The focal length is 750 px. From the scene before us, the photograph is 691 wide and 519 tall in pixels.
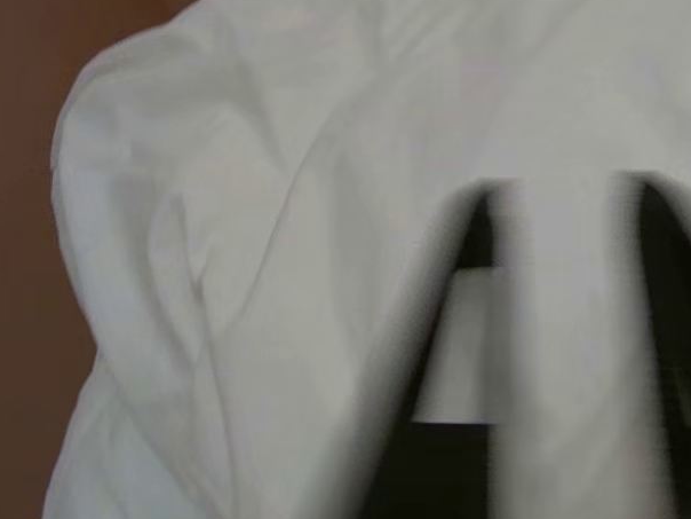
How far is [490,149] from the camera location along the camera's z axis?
0.896ft

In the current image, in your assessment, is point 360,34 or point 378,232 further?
point 360,34

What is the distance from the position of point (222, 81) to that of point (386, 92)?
146 mm

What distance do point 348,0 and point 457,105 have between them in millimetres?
154

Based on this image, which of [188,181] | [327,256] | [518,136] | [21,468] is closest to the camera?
[518,136]

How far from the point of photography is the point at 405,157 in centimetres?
30.2

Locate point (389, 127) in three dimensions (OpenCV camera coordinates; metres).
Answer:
(0.019, -0.056, 0.317)

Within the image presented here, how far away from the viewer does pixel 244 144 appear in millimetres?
397

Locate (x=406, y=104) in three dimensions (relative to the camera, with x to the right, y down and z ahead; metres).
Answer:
(0.026, -0.066, 0.318)

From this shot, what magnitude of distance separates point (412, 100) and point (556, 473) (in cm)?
16.3

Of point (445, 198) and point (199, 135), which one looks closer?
point (445, 198)

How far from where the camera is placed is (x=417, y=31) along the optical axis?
35.3 cm

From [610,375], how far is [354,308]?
12.3 cm

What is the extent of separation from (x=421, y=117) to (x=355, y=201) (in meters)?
0.04

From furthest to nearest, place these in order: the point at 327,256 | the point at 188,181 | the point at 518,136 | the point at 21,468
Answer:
the point at 21,468, the point at 188,181, the point at 327,256, the point at 518,136

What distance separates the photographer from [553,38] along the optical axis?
28.8cm

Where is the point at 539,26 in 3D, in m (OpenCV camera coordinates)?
(0.080, -0.097, 0.299)

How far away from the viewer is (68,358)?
5.394ft

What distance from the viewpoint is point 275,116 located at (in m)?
0.39

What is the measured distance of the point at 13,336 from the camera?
1.56 m

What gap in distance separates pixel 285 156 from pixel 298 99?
3.3 centimetres

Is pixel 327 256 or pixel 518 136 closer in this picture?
pixel 518 136

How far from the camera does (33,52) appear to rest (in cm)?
199.0
